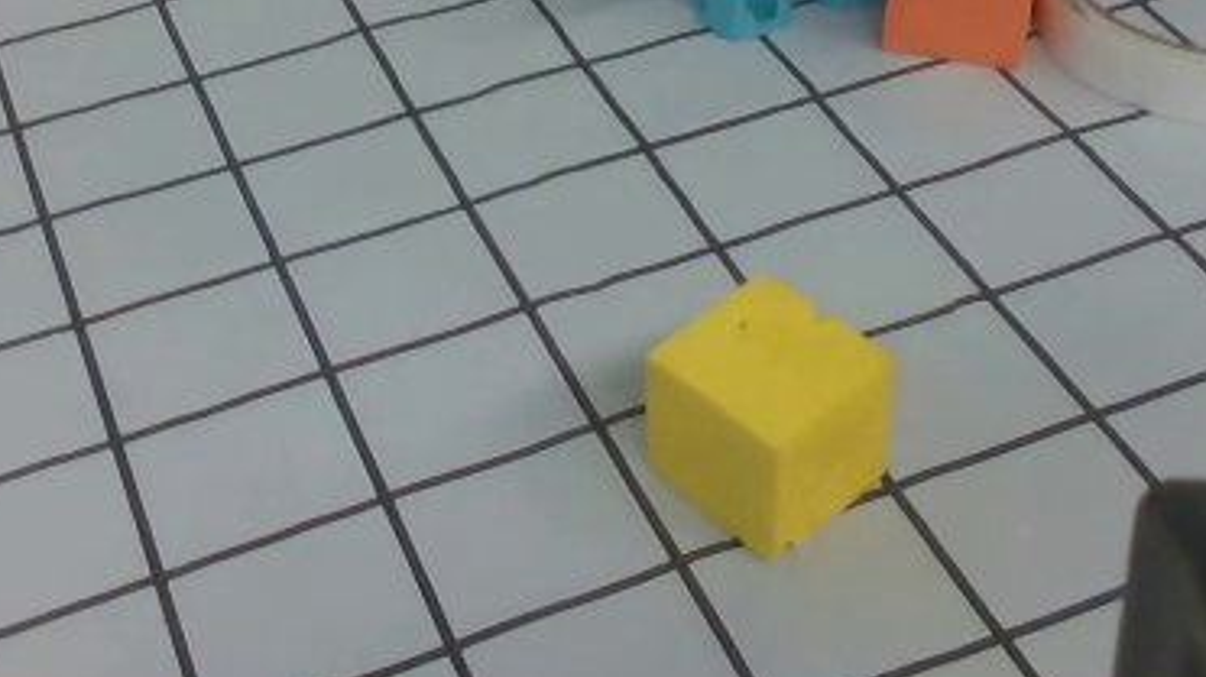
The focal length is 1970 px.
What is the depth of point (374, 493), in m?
0.41
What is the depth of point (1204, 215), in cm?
46.5
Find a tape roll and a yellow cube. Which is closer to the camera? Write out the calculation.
Tape roll: pixel (1120, 59), depth ≈ 49.7 cm
Yellow cube: pixel (766, 393), depth ≈ 37.8 cm
Comparison: 37.8 < 49.7
Answer: yellow cube
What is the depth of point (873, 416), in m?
0.39
